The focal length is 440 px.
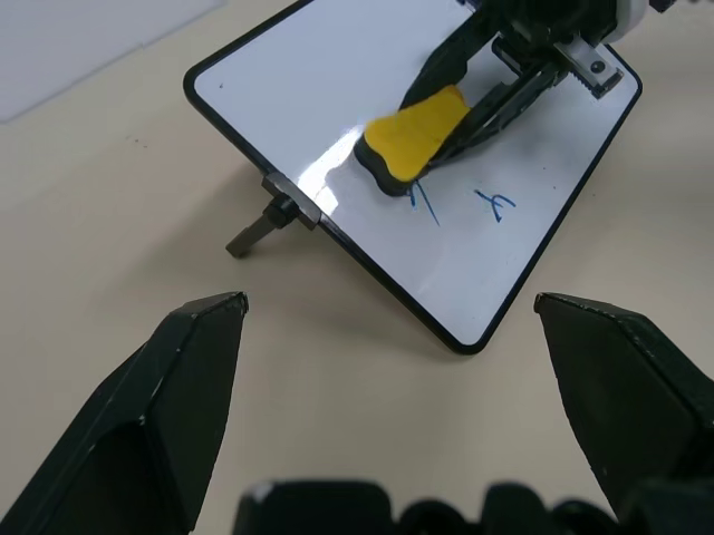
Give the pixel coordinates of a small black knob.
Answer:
(251, 235)

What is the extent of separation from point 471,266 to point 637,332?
0.166 metres

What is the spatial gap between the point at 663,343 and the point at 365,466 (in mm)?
164

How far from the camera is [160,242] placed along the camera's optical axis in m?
0.318

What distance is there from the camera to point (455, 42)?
22.7 centimetres

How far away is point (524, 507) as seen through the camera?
0.051 m

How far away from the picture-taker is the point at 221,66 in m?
0.217

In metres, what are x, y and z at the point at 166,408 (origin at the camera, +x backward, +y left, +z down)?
(-0.062, 0.027, 0.020)

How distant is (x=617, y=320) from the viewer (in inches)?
2.98

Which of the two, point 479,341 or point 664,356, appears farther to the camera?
point 479,341

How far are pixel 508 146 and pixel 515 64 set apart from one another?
0.171ft

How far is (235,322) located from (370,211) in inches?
5.52

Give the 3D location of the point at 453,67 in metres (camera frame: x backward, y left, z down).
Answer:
(-0.233, -0.051, -0.108)

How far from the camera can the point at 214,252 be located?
30.2 cm

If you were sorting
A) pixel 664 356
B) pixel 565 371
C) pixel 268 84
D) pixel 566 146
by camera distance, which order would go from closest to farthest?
pixel 664 356 → pixel 565 371 → pixel 268 84 → pixel 566 146

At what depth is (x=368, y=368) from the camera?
23.4 cm

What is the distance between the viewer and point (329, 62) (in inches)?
9.44

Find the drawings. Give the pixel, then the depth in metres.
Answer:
[495,203], 0.255 metres

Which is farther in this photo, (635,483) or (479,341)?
(479,341)
